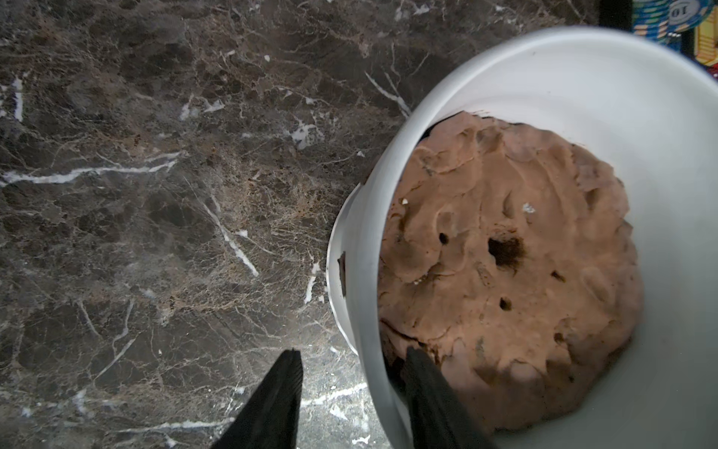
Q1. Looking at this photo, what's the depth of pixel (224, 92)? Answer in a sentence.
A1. The depth is 259 millimeters.

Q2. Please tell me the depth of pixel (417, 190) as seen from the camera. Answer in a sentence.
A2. That's 140 millimeters.

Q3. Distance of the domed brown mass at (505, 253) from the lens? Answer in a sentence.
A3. It's about 146 millimeters away.

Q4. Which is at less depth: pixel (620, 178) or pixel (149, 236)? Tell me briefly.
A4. Pixel (620, 178).

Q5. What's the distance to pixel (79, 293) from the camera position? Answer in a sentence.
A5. It's 231 millimeters away.

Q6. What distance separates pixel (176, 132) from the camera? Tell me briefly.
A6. Estimated at 251 millimeters.

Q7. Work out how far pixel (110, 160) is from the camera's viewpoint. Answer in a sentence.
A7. The camera is 242 millimeters from pixel (110, 160).

